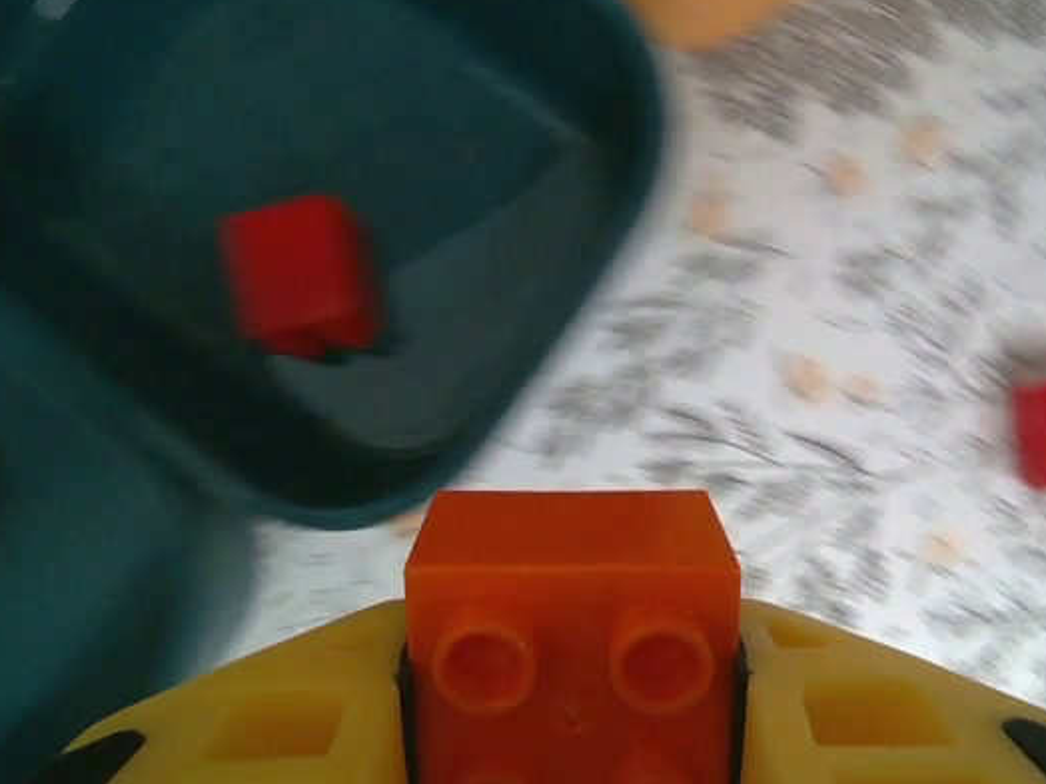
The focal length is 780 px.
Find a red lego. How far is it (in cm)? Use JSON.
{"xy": [573, 615], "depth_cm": 7.2}
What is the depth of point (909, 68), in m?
0.261
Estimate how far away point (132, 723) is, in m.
0.064
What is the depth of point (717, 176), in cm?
26.1
